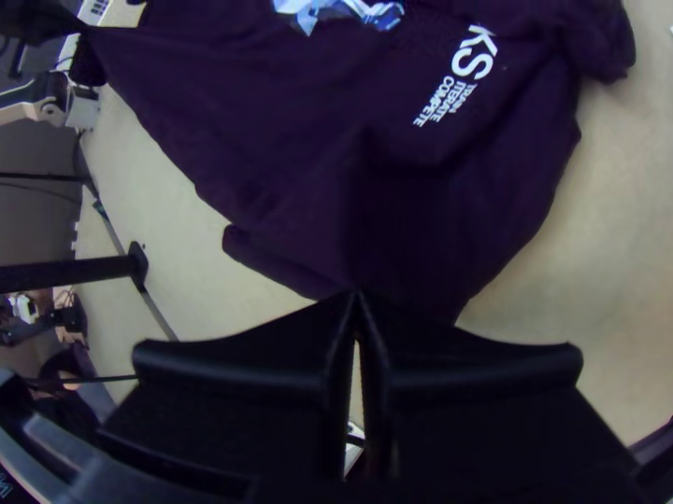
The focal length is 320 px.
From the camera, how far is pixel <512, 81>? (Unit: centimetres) 14 centimetres
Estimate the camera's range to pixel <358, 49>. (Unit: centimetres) 20 centimetres
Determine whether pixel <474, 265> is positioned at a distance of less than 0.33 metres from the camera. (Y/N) Y
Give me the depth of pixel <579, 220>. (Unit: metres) 0.15 metres
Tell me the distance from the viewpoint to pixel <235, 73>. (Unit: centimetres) 23 centimetres
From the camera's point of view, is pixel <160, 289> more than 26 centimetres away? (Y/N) Y
